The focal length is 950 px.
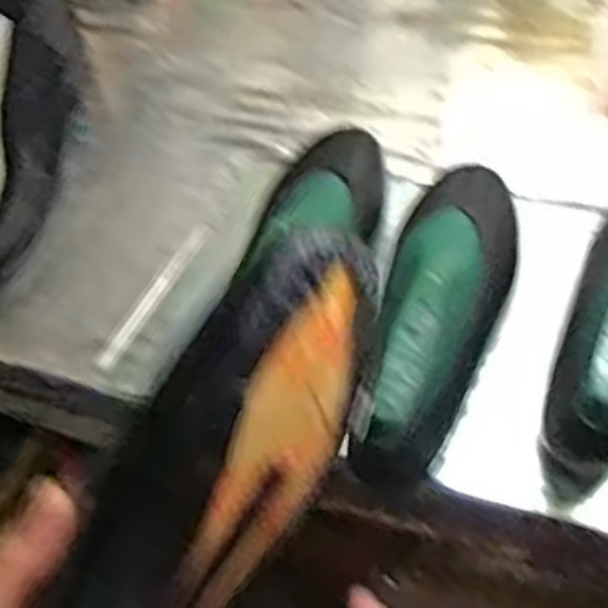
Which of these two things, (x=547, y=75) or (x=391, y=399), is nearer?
(x=391, y=399)

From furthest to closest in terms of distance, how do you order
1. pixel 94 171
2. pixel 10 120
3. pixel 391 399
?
pixel 94 171
pixel 10 120
pixel 391 399

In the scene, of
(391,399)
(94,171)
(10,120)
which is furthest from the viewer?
(94,171)

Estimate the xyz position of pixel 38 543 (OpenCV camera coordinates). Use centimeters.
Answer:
(-11.0, 10.0, 41.1)

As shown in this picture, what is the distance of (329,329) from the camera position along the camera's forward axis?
0.355 meters

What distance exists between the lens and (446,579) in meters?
1.079

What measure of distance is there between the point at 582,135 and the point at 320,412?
465mm

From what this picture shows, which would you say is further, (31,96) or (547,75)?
(547,75)

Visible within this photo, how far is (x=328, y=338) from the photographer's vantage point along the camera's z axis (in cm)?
35.6

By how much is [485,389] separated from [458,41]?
349 mm

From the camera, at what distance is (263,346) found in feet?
1.120

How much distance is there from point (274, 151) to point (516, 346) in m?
0.228

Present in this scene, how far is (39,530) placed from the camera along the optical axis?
16.24 inches

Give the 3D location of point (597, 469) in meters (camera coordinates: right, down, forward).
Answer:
(0.173, 0.098, 0.549)

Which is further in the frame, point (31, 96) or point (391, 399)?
point (31, 96)

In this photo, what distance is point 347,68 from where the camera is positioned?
0.797 metres

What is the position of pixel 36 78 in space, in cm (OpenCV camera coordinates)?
(-18.4, -15.6, 67.5)

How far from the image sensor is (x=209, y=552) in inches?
14.39

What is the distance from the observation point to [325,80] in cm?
78.3

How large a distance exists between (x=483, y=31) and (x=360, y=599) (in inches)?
22.42

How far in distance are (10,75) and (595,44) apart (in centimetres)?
46.8

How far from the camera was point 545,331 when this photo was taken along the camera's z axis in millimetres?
632

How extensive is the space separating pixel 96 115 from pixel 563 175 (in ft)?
1.200
